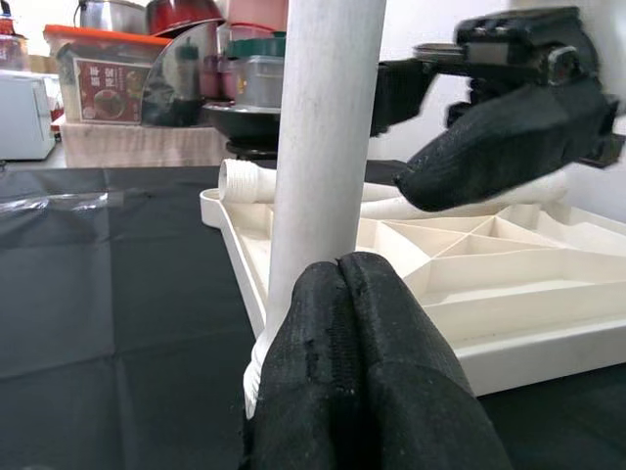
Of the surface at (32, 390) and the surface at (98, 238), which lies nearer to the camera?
The surface at (32, 390).
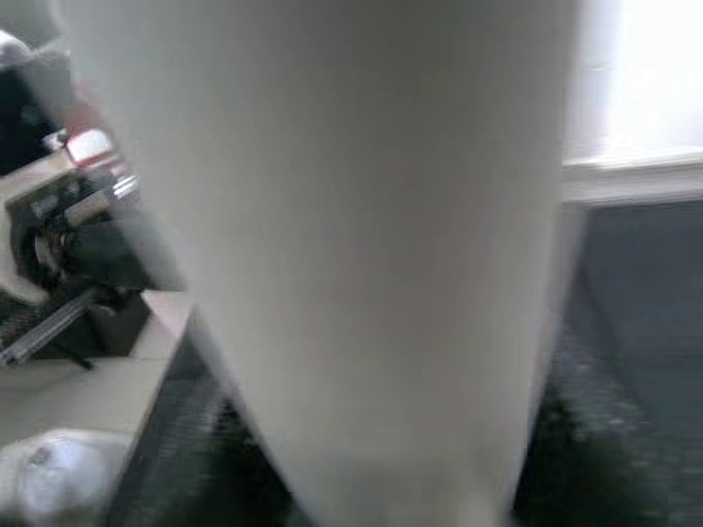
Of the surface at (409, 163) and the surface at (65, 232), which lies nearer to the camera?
The surface at (409, 163).
